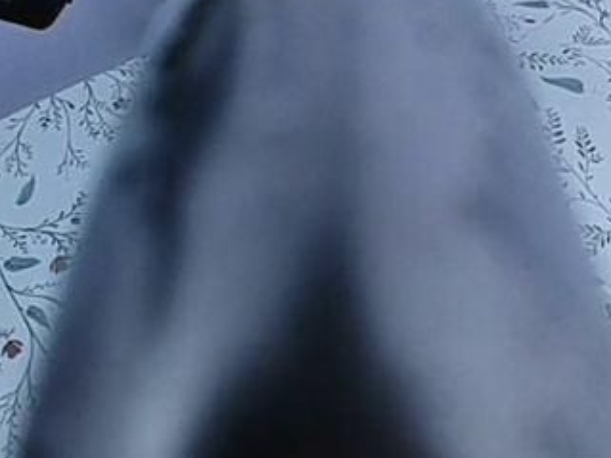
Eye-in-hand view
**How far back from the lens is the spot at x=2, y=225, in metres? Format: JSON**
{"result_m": 0.371}

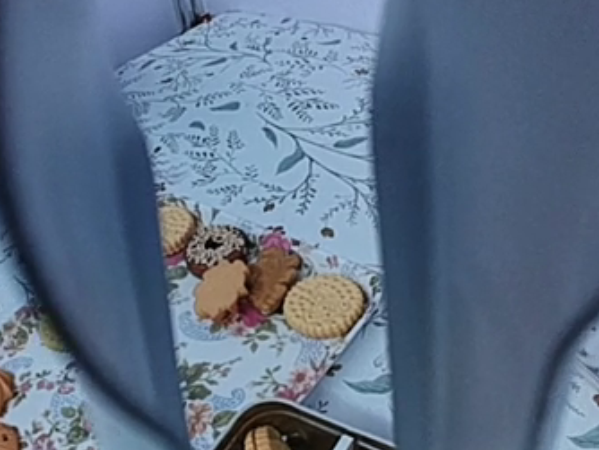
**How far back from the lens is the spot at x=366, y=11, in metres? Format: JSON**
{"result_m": 0.679}

